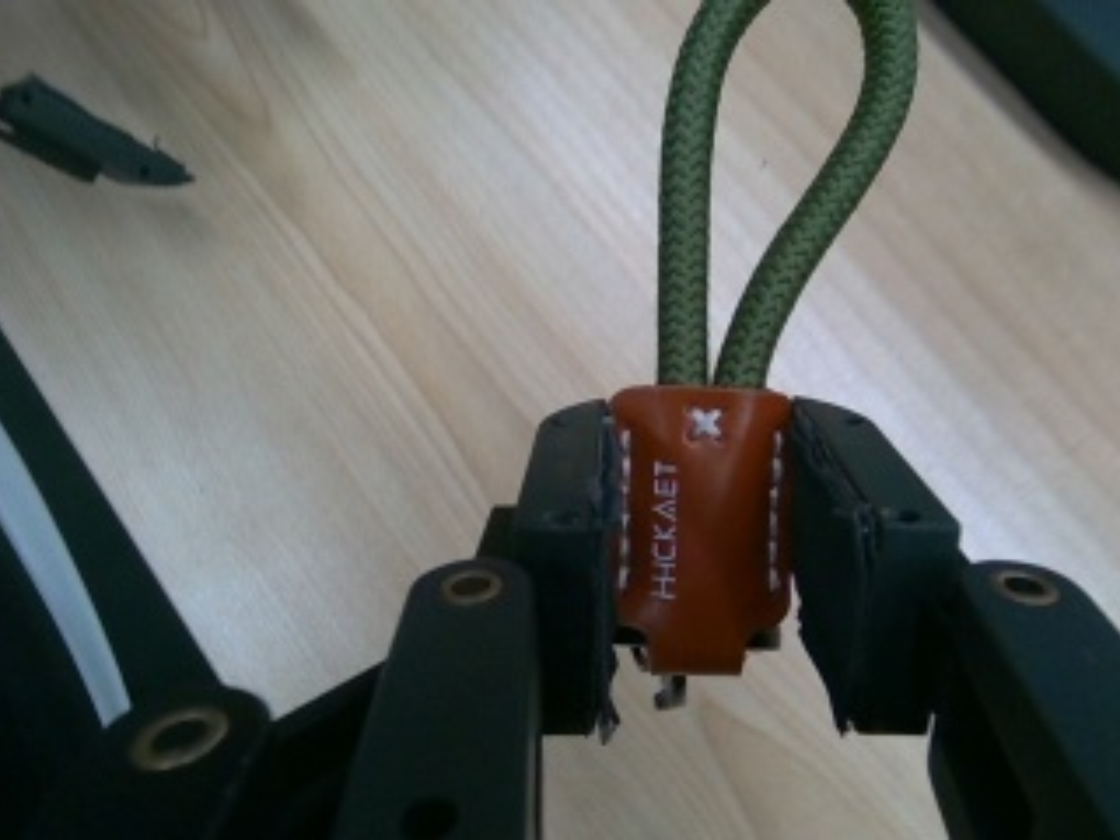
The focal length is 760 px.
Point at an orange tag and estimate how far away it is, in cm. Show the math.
Pixel: (701, 551)
Opposite edges: (700, 390), (700, 673)
Size in pixels = 673 - 390 = 283 px
Real size ≈ 3.2 cm
Distance from the camera = focal length × real size / size in pixels = 760 × 3.2 / 283 = 8.6 cm
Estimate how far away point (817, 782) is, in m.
0.195
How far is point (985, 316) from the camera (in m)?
0.214
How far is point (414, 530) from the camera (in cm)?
21.1
